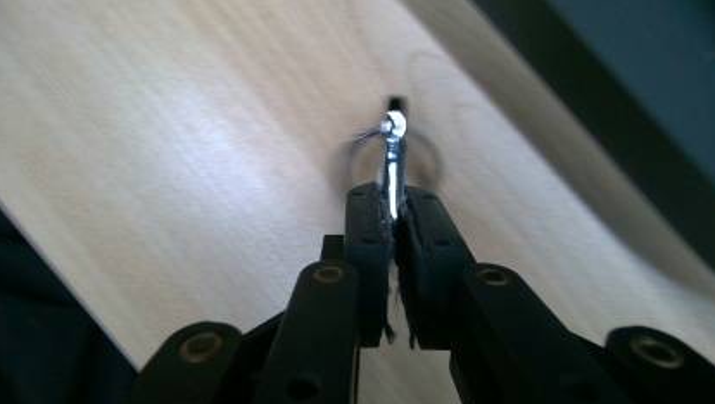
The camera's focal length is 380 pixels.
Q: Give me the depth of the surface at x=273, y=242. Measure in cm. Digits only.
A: 12.3
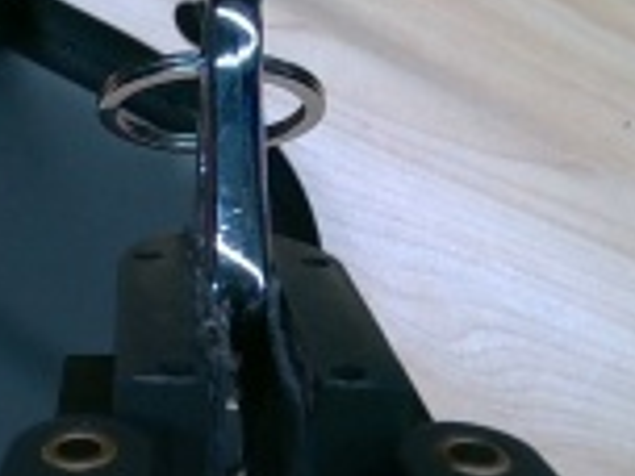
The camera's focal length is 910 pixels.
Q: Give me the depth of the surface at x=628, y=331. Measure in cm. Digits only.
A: 33.3
